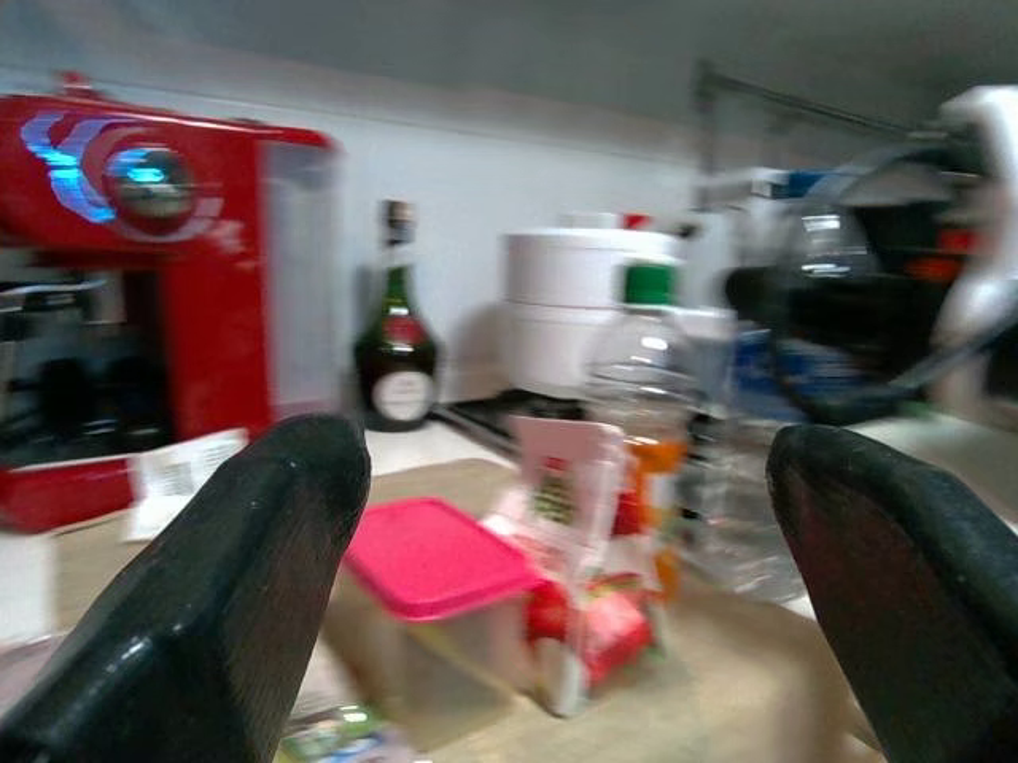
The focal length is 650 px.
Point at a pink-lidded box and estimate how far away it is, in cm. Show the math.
Location: (425, 608)
Edges: (362, 692), (501, 539)
Apparent size = sqrt((501 - 362)^2 + (692 - 539)^2) = 207 px
True size: about 7.9 cm
Depth = focal length * true size / apparent size = 650 * 7.9 / 207 = 24.8 cm
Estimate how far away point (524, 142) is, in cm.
82.7
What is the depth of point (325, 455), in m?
0.083
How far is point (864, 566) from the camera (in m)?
0.077
